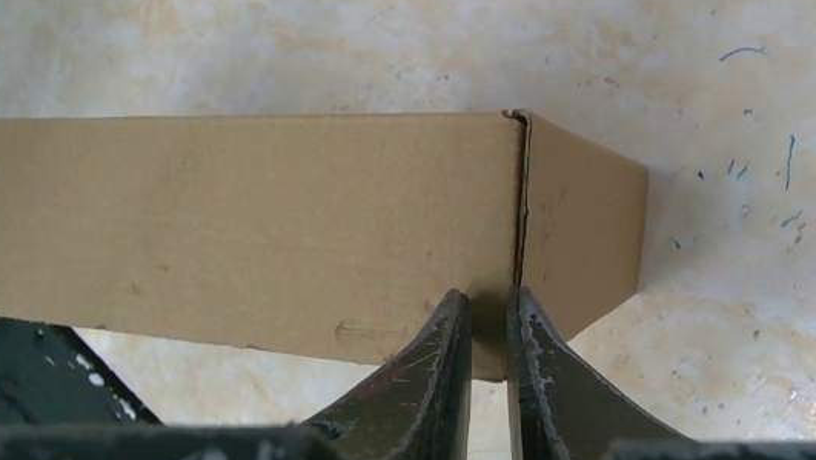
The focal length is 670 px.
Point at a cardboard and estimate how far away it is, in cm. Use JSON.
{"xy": [280, 236], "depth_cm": 16.4}
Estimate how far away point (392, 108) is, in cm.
36.4
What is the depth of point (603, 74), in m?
0.326
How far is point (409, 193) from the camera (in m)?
0.154
